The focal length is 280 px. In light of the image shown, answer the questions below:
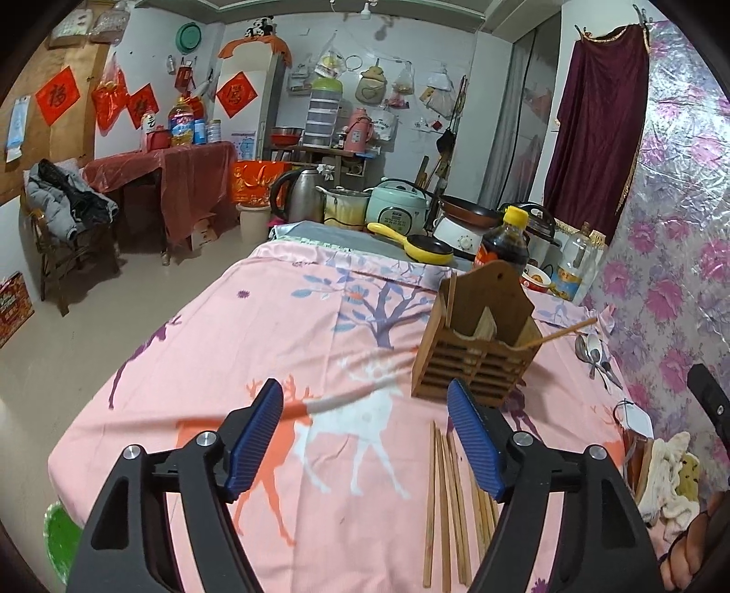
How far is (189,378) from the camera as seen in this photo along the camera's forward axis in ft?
1.033

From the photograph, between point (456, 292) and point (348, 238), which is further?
point (348, 238)

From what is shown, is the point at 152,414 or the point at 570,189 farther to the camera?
the point at 570,189

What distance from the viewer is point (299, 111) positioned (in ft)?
6.580

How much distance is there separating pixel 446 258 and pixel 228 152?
1.819 meters

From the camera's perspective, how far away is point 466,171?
2025 millimetres

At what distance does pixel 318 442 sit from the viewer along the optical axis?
0.290 metres

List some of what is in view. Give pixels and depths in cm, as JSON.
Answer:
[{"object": "blurred orange-and-white stick", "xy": [347, 398], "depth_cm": 35.0}, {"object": "table", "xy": [192, 347], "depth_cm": 36.2}, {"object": "brown slatted wooden utensil holder", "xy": [475, 351], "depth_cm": 32.8}]

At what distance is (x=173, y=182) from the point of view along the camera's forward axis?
1.185 m

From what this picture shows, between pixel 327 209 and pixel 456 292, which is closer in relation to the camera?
pixel 456 292

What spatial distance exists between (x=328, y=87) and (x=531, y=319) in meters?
2.173

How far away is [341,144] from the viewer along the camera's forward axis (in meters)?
1.944

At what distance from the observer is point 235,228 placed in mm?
2123

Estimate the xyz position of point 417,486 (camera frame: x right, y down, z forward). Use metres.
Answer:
(0.056, 0.194, 0.262)

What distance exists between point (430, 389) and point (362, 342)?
13.6 centimetres

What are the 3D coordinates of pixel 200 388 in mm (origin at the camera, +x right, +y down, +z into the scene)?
(-215, 101, 307)

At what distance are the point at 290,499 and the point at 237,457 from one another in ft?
0.725

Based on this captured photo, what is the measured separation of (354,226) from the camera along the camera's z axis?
95.0 cm
